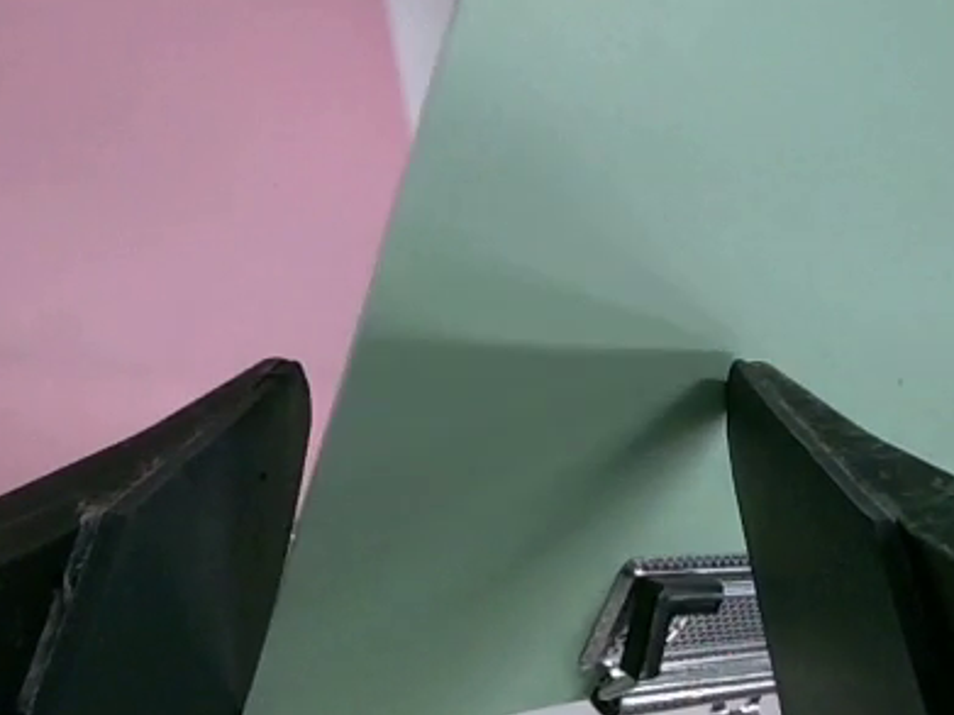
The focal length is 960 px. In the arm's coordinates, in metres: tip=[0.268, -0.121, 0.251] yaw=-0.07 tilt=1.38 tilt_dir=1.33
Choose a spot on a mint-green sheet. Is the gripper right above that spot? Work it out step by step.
Mint-green sheet: at (884, 59)
Where the gripper would land: (515, 379)
Error right in the picture: about 0.023 m
Error up in the picture: about 0.040 m
Picture right, in the arm's axes = (cos(yaw), sin(yaw)) = (cos(-0.07), sin(-0.07)) = (0.998, -0.070)
Picture up, in the arm's axes = (-sin(yaw), cos(yaw)) = (0.070, 0.998)
Move = error right * picture right + error up * picture up = 0.023 * (0.998, -0.070) + 0.040 * (0.070, 0.998) = (0.026, 0.038) m
Target = tip + move = (0.268, -0.121) + (0.026, 0.038) = (0.294, -0.083) m
Length of the move = sqrt(0.026^2 + 0.038^2) = 0.046 m
Lined up (within 0.02 m)? 0.046 >= 0.02, so no
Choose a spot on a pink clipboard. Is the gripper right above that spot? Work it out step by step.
Pink clipboard: at (159, 132)
Where the gripper would land: (515, 379)
Error right in the picture: about 0.005 m, after correcting for the viewing angle (in raw pixels, the point is left of the landing spot)
Error up in the picture: about 0.165 m
Picture right, in the arm's axes = (cos(yaw), sin(yaw)) = (cos(-0.07), sin(-0.07)) = (0.998, -0.070)
Picture up, in the arm's axes = (-sin(yaw), cos(yaw)) = (0.070, 0.998)
Move = error right * picture right + error up * picture up = 0.005 * (0.998, -0.070) + 0.165 * (0.070, 0.998) = (0.017, 0.164) m
Target = tip + move = (0.268, -0.121) + (0.017, 0.164) = (0.285, 0.043) m
Length of the move = sqrt(0.017^2 + 0.164^2) = 0.165 m
Lined up (within 0.02 m)? 0.165 >= 0.02, so no
